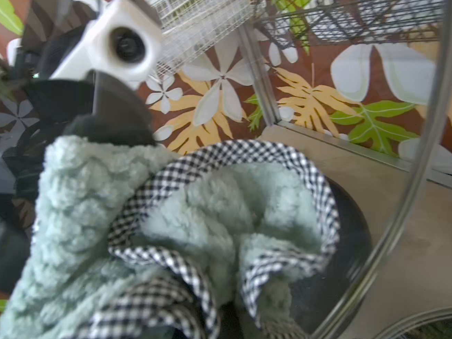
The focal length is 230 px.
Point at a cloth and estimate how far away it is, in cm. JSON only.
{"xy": [165, 235], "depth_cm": 7.6}
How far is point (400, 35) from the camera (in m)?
0.343
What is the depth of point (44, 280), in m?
0.064
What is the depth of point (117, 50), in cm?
13.5
